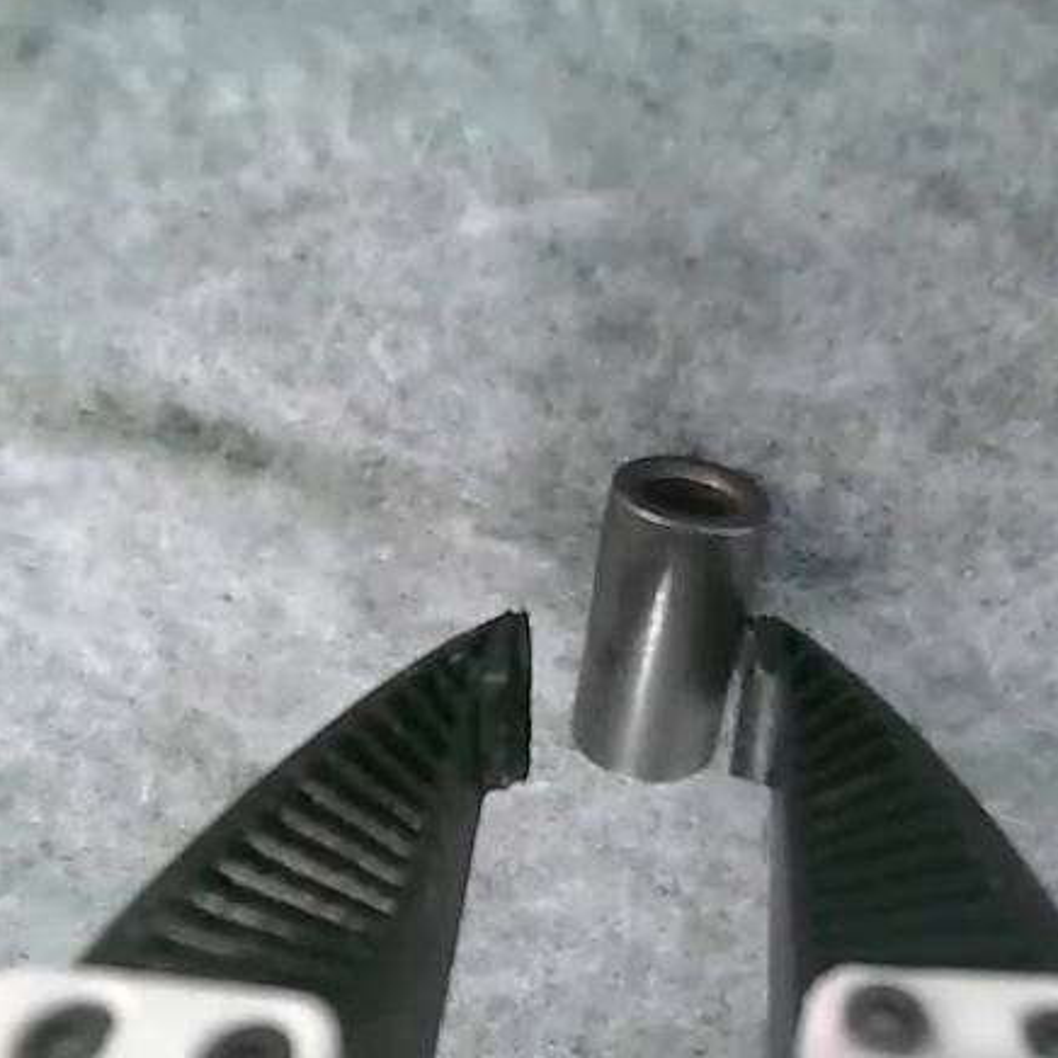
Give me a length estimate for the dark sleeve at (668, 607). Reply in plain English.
Measured along its longest side, the dark sleeve at (668, 607) is about 3.7 cm.
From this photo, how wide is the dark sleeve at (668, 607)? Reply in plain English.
Width-wise, the dark sleeve at (668, 607) comes in at 1.8 cm.
